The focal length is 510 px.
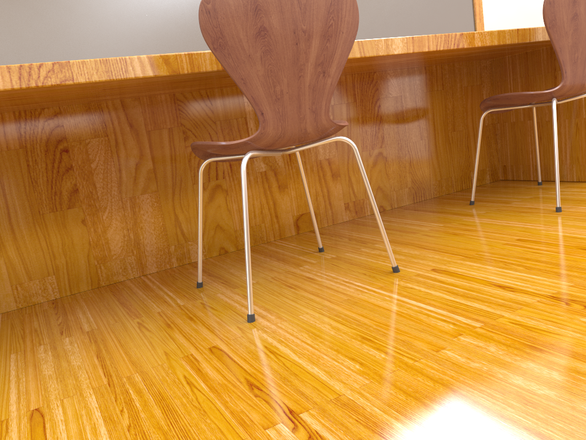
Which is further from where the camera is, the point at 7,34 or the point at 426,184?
the point at 426,184

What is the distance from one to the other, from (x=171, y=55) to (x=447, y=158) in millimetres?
1433

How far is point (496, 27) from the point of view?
3.12 metres

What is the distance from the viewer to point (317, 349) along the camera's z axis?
918 millimetres

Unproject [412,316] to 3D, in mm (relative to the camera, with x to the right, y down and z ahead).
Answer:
(236, 190, 999)

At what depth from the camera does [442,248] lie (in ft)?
4.71

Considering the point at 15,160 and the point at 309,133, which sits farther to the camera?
the point at 15,160

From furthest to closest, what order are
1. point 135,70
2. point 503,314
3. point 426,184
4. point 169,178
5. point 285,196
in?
point 426,184, point 285,196, point 169,178, point 135,70, point 503,314

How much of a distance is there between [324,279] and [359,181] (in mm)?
789

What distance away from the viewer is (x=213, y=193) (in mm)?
1737

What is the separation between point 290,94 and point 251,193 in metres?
0.72

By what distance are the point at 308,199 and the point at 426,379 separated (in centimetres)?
85

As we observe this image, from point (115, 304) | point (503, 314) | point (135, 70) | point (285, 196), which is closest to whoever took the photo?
point (503, 314)

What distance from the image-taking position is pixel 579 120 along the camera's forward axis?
2.02 metres

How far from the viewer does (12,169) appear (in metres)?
1.44

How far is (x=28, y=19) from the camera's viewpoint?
147 centimetres

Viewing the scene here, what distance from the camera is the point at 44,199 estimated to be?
1.49m

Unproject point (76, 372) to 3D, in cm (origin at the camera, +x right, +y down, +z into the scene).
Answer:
(-42, 29, 98)

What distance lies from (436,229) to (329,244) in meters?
0.35

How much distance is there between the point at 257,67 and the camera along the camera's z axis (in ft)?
3.52

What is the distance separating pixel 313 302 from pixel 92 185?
817 millimetres

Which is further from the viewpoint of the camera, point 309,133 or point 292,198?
point 292,198

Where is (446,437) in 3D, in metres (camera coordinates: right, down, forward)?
(0.19, 0.27, 0.62)
